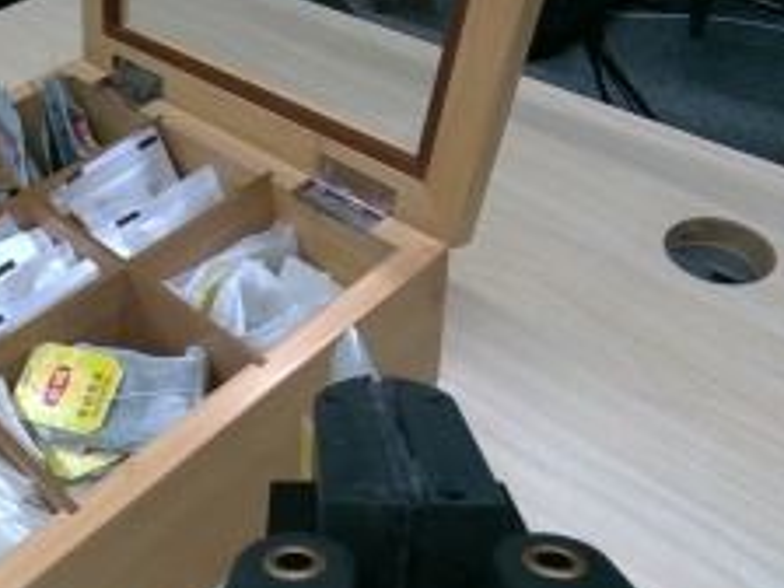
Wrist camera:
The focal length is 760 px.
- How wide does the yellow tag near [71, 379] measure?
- 0.032 meters
